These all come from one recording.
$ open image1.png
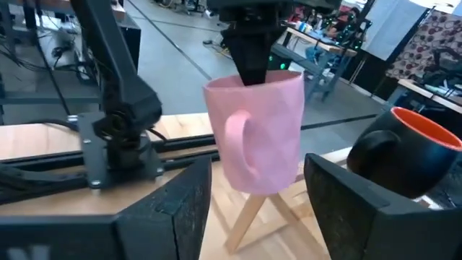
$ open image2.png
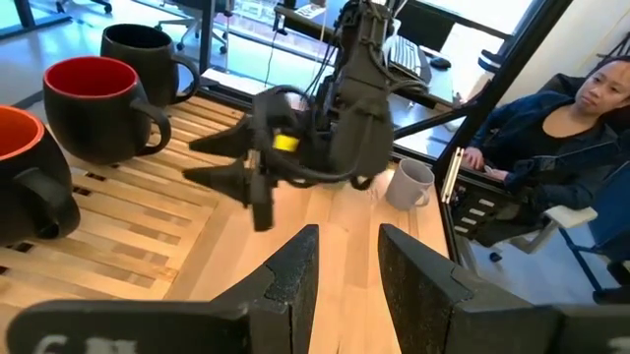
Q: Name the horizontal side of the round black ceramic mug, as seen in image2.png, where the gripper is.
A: Right.
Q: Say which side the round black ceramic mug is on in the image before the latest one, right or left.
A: Right.
